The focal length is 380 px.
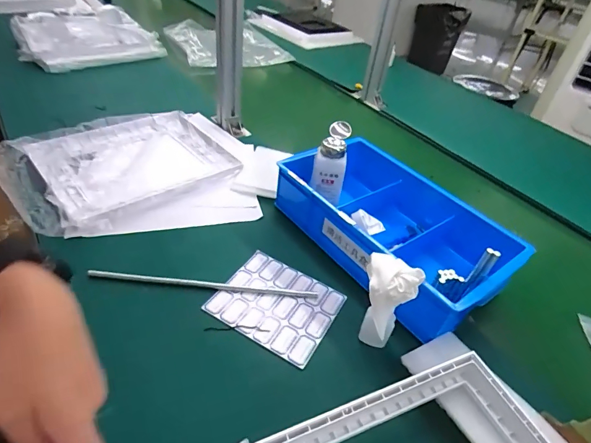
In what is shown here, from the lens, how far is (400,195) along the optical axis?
65.7 centimetres

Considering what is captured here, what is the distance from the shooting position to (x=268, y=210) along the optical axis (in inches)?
25.18

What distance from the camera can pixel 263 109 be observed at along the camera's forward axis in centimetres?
138.2

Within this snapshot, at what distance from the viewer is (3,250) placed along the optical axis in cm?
27.5

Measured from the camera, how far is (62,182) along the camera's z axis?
63.1 cm

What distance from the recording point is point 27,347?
0.800 ft

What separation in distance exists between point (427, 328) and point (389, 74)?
1.239m

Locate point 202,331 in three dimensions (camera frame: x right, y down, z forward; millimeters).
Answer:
(-112, 133, 461)

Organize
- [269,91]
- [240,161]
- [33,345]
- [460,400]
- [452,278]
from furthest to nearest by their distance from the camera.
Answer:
[269,91] > [240,161] > [452,278] > [460,400] > [33,345]

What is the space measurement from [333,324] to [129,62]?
97.2 centimetres

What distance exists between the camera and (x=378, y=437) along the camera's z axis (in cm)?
39.2

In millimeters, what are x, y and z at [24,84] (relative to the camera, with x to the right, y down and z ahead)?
(-712, -361, 1007)

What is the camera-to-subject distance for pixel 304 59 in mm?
1419

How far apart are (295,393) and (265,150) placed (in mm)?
477

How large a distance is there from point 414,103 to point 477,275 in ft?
3.725

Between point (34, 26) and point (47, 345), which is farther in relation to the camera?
point (34, 26)

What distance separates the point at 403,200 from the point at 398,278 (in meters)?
0.301

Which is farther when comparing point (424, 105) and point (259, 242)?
point (424, 105)

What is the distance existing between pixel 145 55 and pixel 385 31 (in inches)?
26.65

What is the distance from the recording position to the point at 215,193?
652mm

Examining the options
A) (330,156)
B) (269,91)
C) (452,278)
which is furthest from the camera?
(269,91)

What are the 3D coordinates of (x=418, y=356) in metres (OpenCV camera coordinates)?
(0.140, 0.153, 0.434)

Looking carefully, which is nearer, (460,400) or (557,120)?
(460,400)
